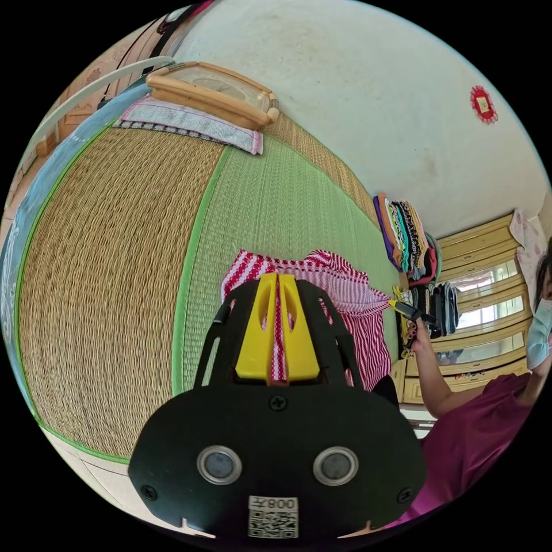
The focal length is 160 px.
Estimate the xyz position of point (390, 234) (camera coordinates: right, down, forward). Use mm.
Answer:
(886, -362, 1057)

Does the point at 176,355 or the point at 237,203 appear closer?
the point at 176,355

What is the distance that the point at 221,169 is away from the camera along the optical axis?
13.02 inches

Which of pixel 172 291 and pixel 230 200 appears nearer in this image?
pixel 172 291

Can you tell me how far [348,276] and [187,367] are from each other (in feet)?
1.779

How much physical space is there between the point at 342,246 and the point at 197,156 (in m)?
0.584

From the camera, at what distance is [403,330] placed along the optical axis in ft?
2.859

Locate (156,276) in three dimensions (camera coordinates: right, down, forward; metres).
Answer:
(-0.199, -0.007, 0.221)

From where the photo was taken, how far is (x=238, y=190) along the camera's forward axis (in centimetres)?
35.5

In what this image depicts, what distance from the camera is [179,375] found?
0.203m

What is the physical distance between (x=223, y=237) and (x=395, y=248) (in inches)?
49.09

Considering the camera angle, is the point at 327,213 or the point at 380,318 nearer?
the point at 327,213

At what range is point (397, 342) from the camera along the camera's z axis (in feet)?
2.845

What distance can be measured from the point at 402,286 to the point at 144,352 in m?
1.764

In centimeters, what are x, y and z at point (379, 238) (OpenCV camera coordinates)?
(75.4, -30.6, 102.7)

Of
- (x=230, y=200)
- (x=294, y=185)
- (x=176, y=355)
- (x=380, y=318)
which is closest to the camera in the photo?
(x=176, y=355)

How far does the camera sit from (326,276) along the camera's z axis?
1.469ft

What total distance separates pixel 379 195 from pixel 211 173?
1.430 meters

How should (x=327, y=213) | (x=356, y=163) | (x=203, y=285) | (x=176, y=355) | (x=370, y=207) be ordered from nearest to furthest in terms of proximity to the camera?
(x=176, y=355)
(x=203, y=285)
(x=327, y=213)
(x=356, y=163)
(x=370, y=207)

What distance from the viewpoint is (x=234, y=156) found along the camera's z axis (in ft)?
1.205

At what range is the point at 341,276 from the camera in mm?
518

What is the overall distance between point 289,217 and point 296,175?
0.742 feet

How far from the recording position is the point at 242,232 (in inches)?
13.41
